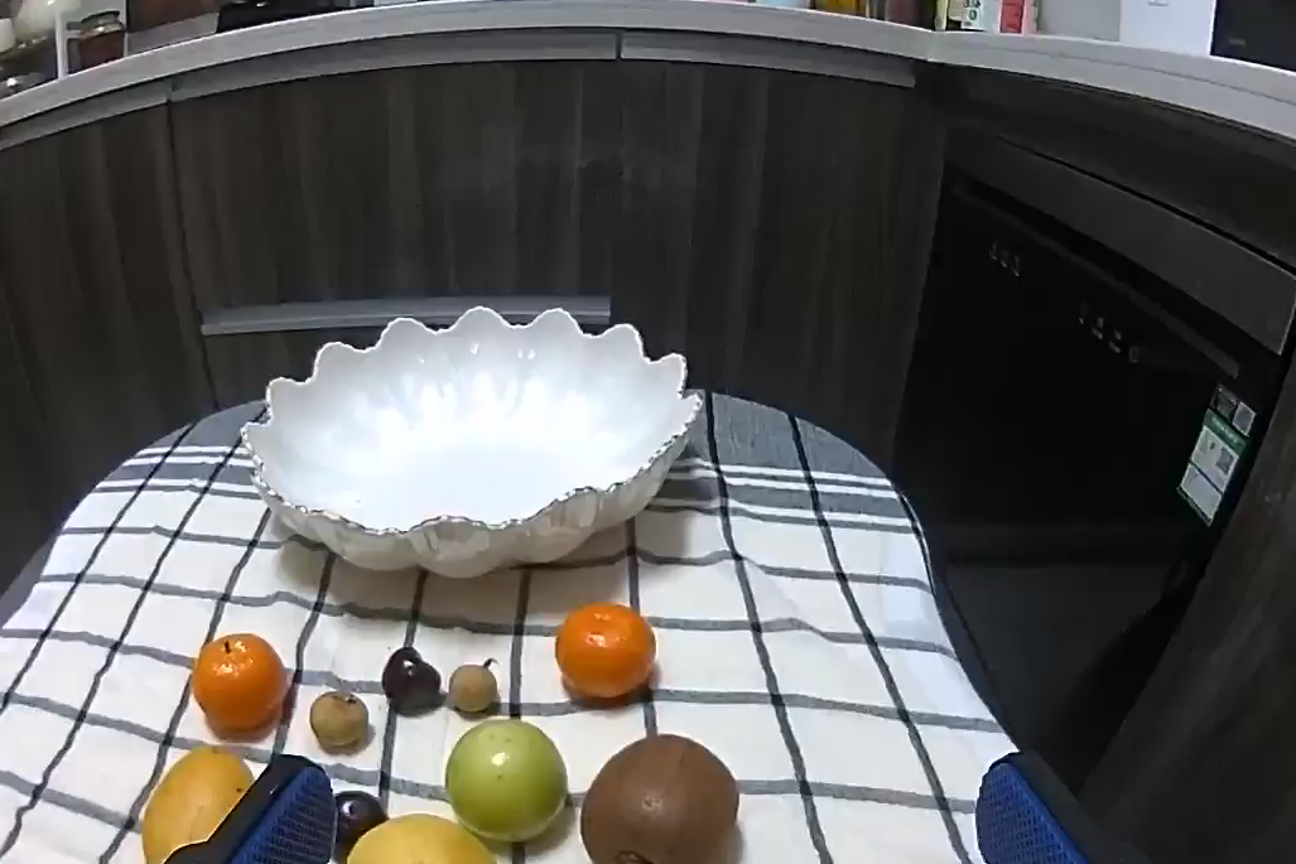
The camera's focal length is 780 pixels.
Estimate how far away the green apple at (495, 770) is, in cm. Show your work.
Physical size ≈ 5.1 cm
Edges: (460, 735), (553, 828)
Apparent size = sqrt((553 - 460)^2 + (828 - 735)^2) = 132 px
Depth = focal length * physical size / apparent size = 780 * 5.1 / 132 = 30.1 cm
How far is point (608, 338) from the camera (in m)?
0.563
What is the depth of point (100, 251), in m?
0.864
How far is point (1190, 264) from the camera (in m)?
0.420
